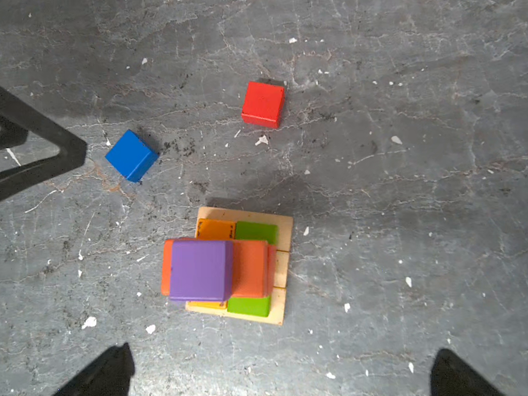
**Question:** First claim: the purple block at column 199, row 259 is closer to the camera than the blue cube at column 132, row 157. Second claim: the blue cube at column 132, row 157 is closer to the camera than the purple block at column 199, row 259. Which should be rejected, the second claim or the first claim?
(A) the second claim
(B) the first claim
**Answer:** (A) the second claim

**Question:** If a robot told to pick up whichever of the red cube at column 264, row 100 or the blue cube at column 132, row 157 is on the right grabbed the wrong one, which did it grab?
(A) the red cube
(B) the blue cube
**Answer:** (B) the blue cube

**Question:** Suppose a person claims the red cube at column 264, row 100 is closer to the lens than the purple block at column 199, row 259. Is that person right or wrong?
(A) right
(B) wrong
**Answer:** (B) wrong

**Question:** After rotating this photo by 180 degrees, is the red cube at column 264, row 100 to the left or right of the blue cube at column 132, row 157?
(A) right
(B) left
**Answer:** (B) left

